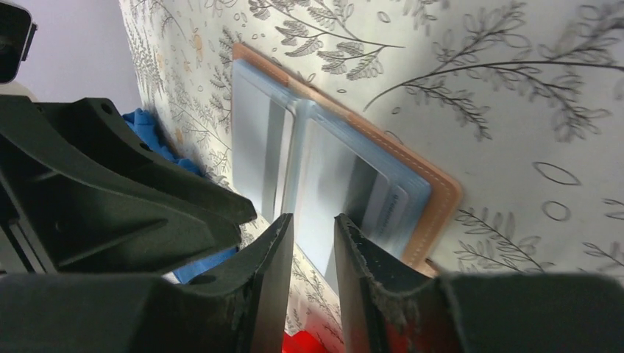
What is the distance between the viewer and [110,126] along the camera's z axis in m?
0.183

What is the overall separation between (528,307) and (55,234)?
176mm

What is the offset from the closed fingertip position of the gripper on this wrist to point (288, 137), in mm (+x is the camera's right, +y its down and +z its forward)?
(-13, -40, 15)

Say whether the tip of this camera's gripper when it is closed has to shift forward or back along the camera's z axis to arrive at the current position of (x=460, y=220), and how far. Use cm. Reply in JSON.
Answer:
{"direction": "back", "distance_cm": 3.3}

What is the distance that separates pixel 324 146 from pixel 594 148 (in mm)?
94

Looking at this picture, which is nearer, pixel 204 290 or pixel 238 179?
pixel 204 290

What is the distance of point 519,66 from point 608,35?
0.060ft

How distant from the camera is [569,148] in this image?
0.084 m

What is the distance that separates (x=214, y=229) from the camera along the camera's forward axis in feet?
0.504

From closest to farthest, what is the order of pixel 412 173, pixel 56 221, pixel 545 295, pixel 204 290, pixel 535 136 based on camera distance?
pixel 545 295 < pixel 204 290 < pixel 535 136 < pixel 412 173 < pixel 56 221

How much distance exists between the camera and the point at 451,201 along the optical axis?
115mm

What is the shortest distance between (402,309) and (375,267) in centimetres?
4.0

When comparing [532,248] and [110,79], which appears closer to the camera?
[532,248]

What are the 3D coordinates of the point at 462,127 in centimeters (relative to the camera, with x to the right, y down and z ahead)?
(4.9, -1.7, 10.5)

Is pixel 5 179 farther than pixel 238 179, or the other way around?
pixel 238 179

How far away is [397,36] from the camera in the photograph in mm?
112

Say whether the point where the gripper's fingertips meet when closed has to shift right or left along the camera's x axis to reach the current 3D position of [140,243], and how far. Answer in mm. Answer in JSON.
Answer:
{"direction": "left", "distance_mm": 84}

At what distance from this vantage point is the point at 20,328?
0.098ft

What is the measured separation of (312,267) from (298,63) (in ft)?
0.428

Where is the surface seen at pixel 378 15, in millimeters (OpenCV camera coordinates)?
(23, -60, 115)

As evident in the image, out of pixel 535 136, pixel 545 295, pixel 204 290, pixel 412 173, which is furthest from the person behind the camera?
pixel 412 173

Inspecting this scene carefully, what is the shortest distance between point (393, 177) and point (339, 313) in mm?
124

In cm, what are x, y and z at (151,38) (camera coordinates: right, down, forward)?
(-17.0, -14.7, 32.8)

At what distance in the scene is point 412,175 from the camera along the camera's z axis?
120mm

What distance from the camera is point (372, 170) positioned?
127mm

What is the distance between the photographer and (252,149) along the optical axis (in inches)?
7.82

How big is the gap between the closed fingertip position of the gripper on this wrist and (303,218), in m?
0.031
